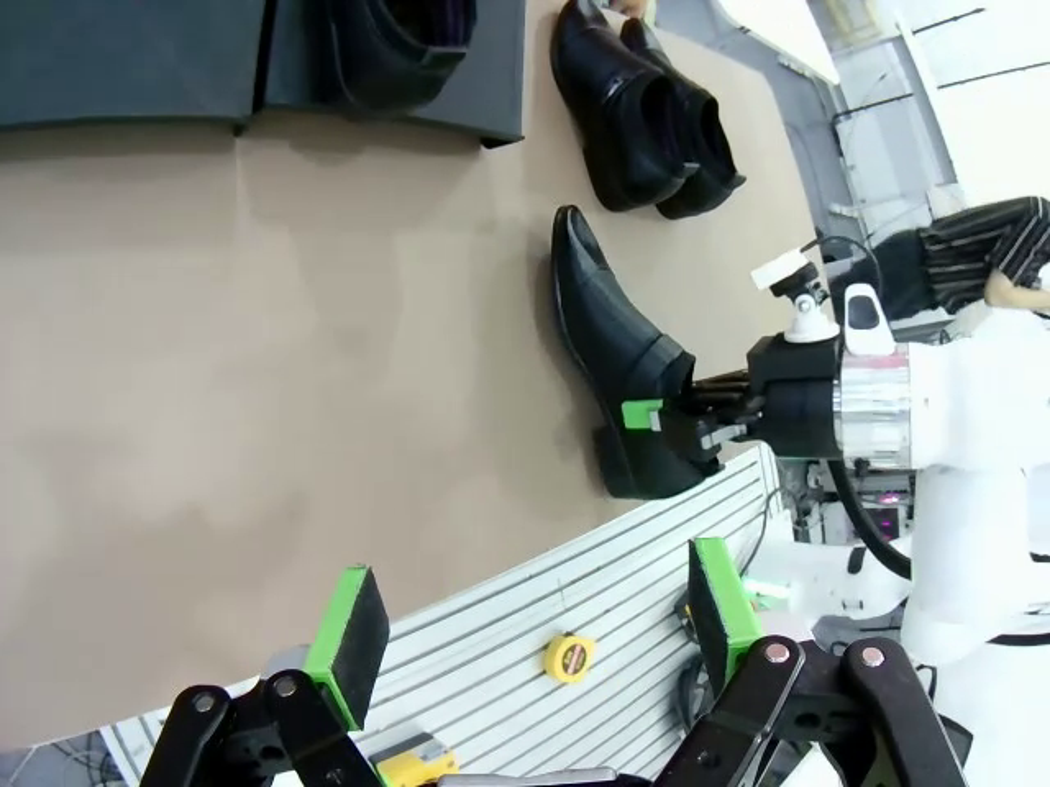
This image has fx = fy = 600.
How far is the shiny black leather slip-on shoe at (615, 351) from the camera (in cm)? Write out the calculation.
Actual size ≈ 8.3 cm
Endpoints: (576, 363), (668, 336)
Size in the image = sqrt((668 - 576)^2 + (363 - 336)^2) = 96 px
Depth = focal length * actual size / size in the image = 600 * 8.3 / 96 = 51.9 cm
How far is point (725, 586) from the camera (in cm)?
12.4
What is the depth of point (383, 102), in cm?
32.1
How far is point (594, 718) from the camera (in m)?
0.71
